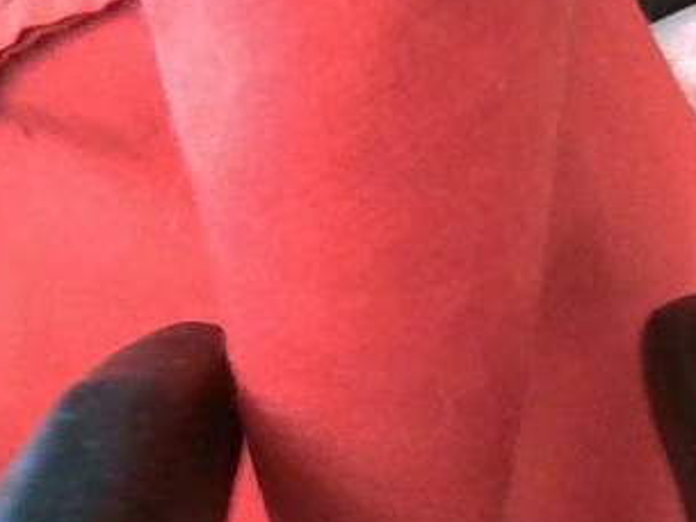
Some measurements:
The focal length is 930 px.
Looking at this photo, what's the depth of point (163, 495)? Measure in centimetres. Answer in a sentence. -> The distance between the camera and point (163, 495) comes out to 6.9 cm.
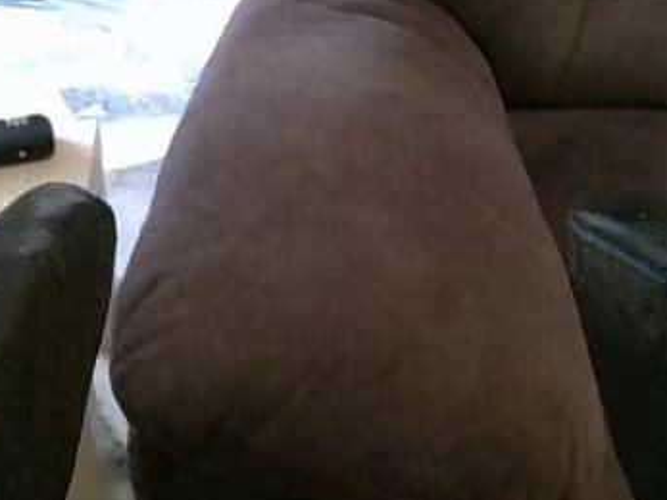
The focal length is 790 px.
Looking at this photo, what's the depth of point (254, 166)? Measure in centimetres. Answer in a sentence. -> The distance between the camera and point (254, 166) comes out to 45.8 cm.
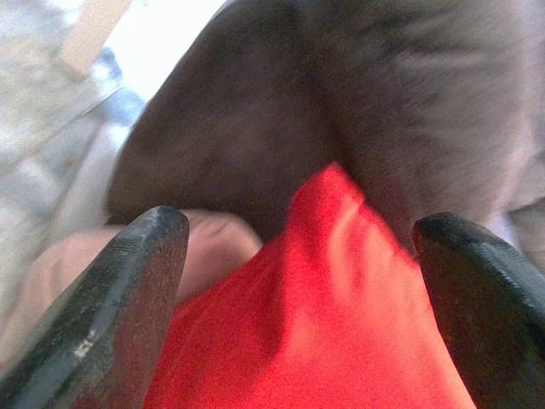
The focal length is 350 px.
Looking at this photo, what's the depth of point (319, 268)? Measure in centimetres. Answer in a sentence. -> The distance between the camera and point (319, 268) comes out to 18.2 cm.
